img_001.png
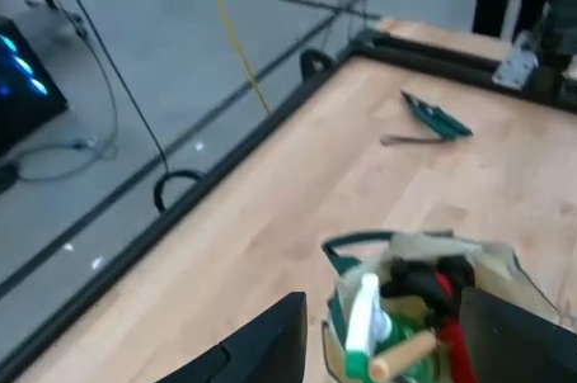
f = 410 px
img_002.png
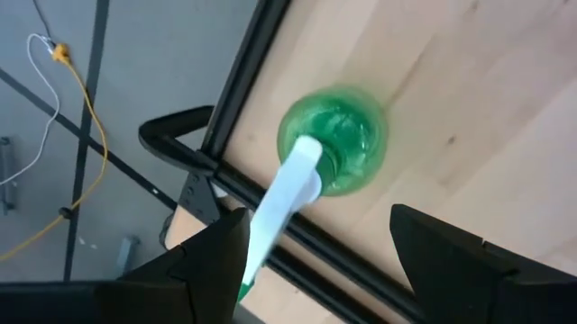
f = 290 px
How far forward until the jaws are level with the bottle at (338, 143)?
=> 9.5 cm.
